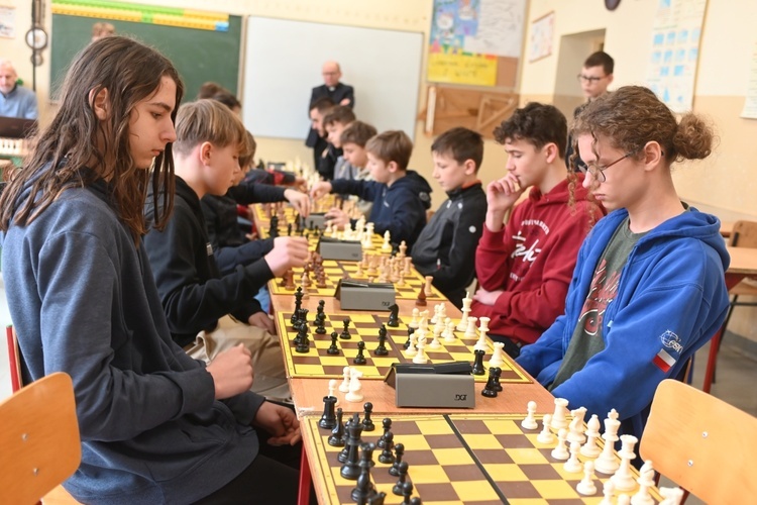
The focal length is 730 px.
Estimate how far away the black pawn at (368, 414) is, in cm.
163.4
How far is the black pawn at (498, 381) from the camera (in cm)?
196.3
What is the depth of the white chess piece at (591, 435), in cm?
163.3
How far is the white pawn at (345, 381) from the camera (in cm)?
187.2
